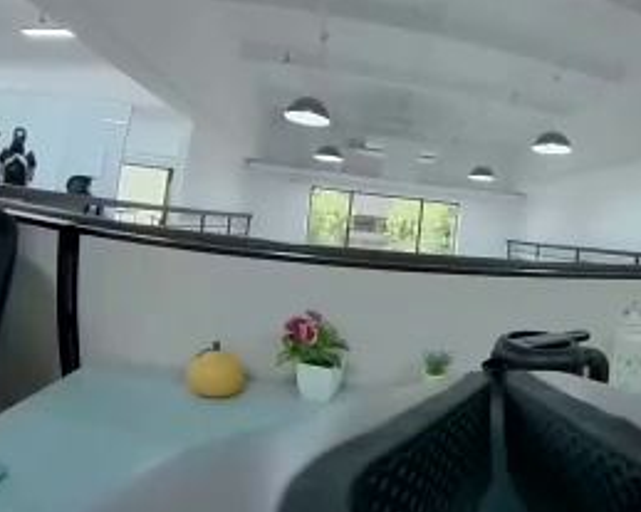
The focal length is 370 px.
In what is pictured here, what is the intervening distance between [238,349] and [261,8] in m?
4.798

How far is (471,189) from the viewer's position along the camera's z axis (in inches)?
232.53

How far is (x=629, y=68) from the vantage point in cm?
342.8

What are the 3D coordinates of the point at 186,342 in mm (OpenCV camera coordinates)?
(-266, 170, 797)

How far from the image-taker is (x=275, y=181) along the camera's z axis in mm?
6947

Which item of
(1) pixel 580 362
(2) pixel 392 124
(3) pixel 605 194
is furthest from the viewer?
(2) pixel 392 124

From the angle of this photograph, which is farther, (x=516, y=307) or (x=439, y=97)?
(x=439, y=97)

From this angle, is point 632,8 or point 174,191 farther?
point 174,191

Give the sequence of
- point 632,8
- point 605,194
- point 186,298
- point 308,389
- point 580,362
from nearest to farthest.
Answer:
point 580,362
point 308,389
point 186,298
point 632,8
point 605,194

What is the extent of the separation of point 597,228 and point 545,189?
1385 millimetres

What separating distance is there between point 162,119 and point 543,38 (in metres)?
5.358

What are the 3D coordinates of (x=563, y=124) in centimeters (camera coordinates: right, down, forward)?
(400.1, -223.2, 515.2)

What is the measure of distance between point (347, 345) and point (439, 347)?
0.615ft

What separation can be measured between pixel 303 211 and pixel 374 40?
3.249 meters

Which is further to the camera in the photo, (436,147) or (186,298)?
(436,147)

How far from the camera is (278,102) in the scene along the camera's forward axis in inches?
260.67

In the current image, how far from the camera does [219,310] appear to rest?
2.579 ft

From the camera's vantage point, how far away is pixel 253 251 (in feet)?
2.556

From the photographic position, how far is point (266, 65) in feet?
18.411

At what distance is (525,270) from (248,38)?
5.531 meters

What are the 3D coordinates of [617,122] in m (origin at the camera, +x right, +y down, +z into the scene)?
(4.065, -1.862, 3.871)

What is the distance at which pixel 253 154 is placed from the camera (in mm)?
6935

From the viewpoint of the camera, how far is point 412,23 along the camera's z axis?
3.942 m
